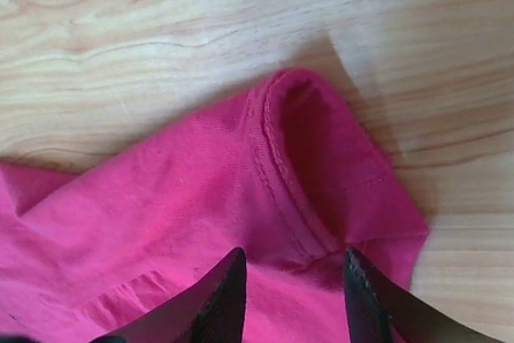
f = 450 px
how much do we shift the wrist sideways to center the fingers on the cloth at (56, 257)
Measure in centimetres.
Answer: 13.3 centimetres to the left
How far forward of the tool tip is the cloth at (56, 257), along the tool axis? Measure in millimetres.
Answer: 53 millimetres
